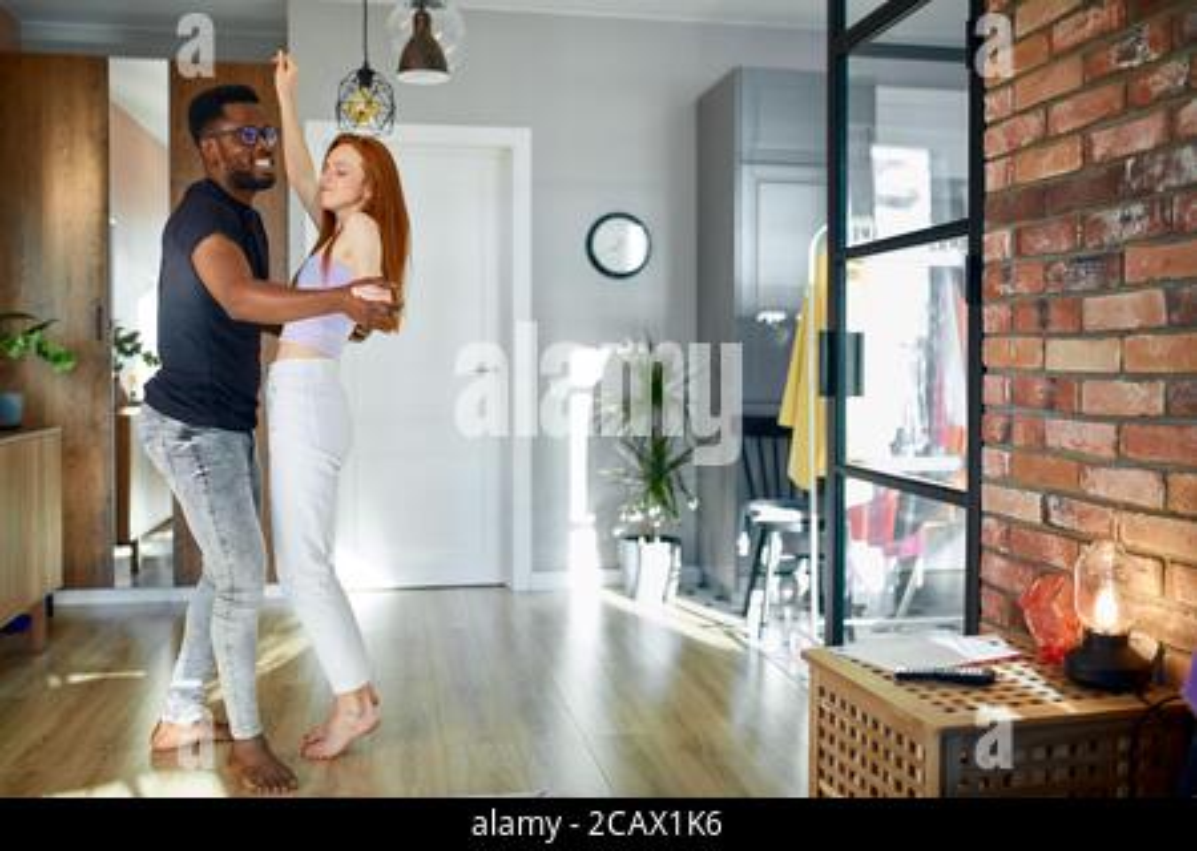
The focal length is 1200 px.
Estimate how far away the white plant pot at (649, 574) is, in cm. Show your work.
Edge pixels: (660, 536), (660, 604)
Actual size ≈ 26.9 cm
Size in pixels = 604 - 536 = 68 px
Depth = focal length × actual size / size in pixels = 1200 × 26.9 / 68 = 474.7 cm
